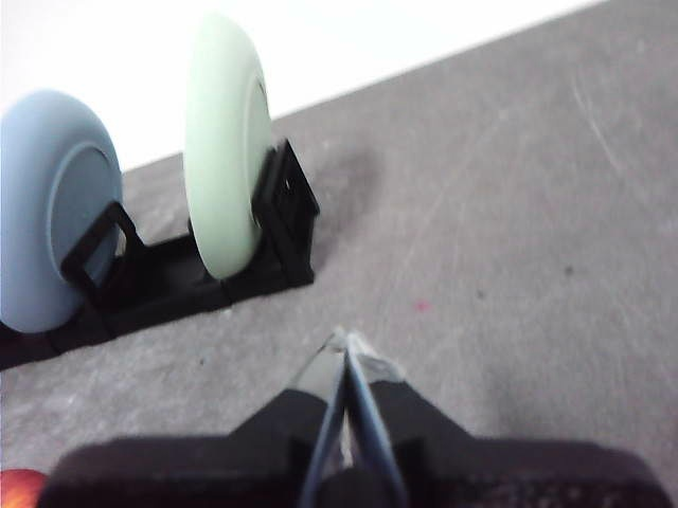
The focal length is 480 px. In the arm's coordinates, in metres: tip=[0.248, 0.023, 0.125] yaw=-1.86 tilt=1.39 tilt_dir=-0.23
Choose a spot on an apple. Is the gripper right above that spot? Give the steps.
Apple: at (22, 487)
Spot straight below the gripper: below the picture
Error right in the picture ≈ -0.174 m
Error up in the picture ≈ 0.026 m
Picture right, in the arm's axes = (cos(yaw), sin(yaw)) = (cos(-1.86), sin(-1.86)) = (-0.285, -0.958)
Picture up, in the arm's axes = (-sin(yaw), cos(yaw)) = (0.958, -0.285)
Move = error right × picture right + error up × picture up = -0.174 × (-0.285, -0.958) + 0.026 × (0.958, -0.285) = (0.074, 0.159) m
Goal = tip + move = (0.248, 0.023) + (0.074, 0.159) = (0.322, 0.182) m
Distance to move = √(0.074² + 0.159²) = 0.175 m
Lined up (within 0.02 m)? 0.175 ≥ 0.02, so no
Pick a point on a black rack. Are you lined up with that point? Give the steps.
Black rack: at (159, 283)
Spot straight below the gripper: below the picture
Error right in the picture ≈ -0.218 m
Error up in the picture ≈ 0.263 m
Picture right, in the arm's axes = (cos(yaw), sin(yaw)) = (cos(-1.86), sin(-1.86)) = (-0.285, -0.958)
Picture up, in the arm's axes = (-sin(yaw), cos(yaw)) = (0.958, -0.285)
Move = error right × picture right + error up × picture up = -0.218 × (-0.285, -0.958) + 0.263 × (0.958, -0.285) = (0.314, 0.134) m
Goal = tip + move = (0.248, 0.023) + (0.314, 0.134) = (0.562, 0.157) m
Distance to move = √(0.314² + 0.134²) = 0.341 m
Lined up (within 0.02 m)? 0.341 ≥ 0.02, so no
